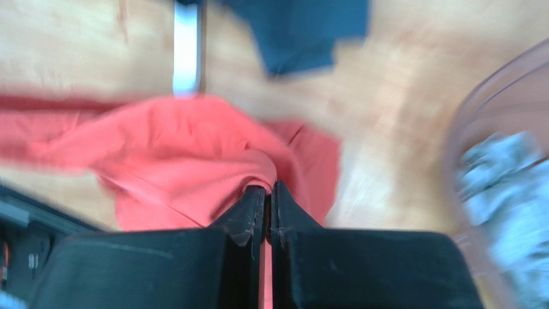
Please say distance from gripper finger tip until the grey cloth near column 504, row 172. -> roughly 27.0 centimeters
